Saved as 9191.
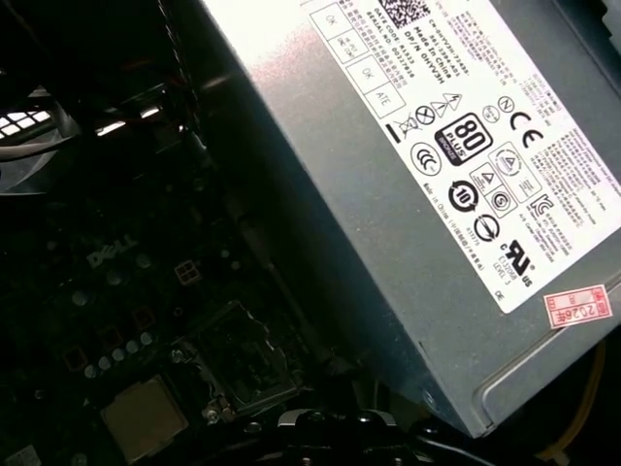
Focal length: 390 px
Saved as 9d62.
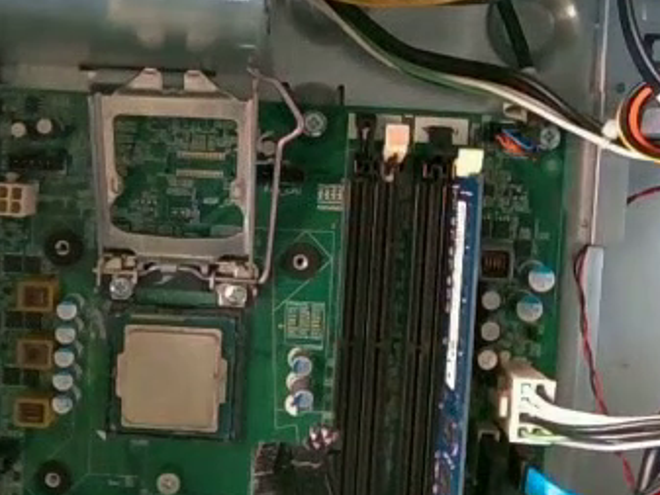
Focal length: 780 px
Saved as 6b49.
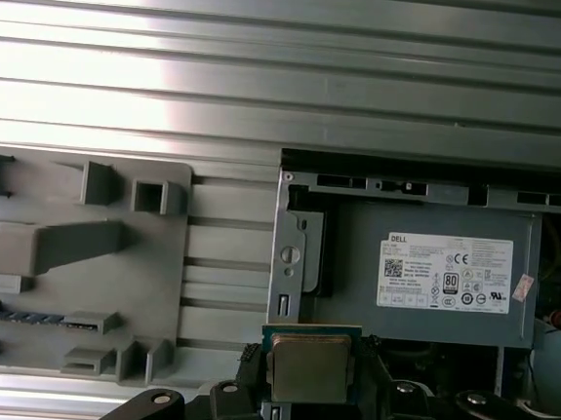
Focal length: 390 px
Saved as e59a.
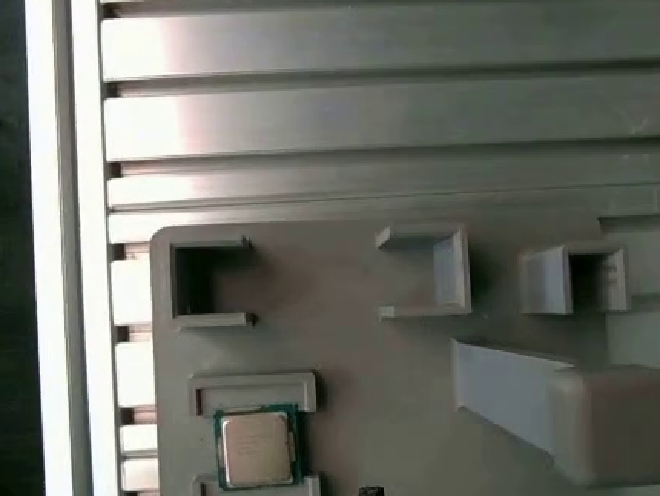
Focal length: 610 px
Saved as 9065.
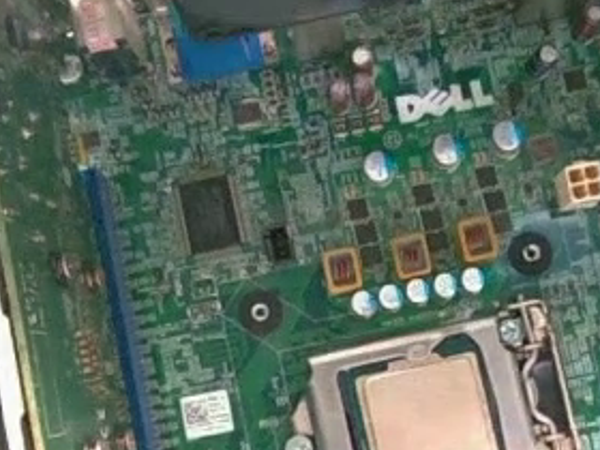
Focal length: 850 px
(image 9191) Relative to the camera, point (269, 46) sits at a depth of eight centimetres.
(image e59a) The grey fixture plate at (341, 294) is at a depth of twenty-nine centimetres.
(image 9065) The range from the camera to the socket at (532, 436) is twenty-two centimetres.
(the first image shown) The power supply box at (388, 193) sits eight centimetres from the camera.
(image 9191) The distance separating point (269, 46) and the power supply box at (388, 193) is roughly four centimetres.
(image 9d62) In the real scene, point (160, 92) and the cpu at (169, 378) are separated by nine centimetres, point to point.
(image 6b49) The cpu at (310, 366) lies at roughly fifteen centimetres from the camera.
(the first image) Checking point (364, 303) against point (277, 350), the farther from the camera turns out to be point (277, 350).
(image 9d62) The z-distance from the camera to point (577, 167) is twenty-six centimetres.
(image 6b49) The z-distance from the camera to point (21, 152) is thirty-seven centimetres.
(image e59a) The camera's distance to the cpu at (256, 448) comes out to twenty-seven centimetres.
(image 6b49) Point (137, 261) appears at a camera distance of thirty-seven centimetres.
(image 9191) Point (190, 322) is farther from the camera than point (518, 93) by eleven centimetres.
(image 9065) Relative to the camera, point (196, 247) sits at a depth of twenty-three centimetres.
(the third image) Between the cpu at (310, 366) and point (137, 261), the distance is twenty-seven centimetres.
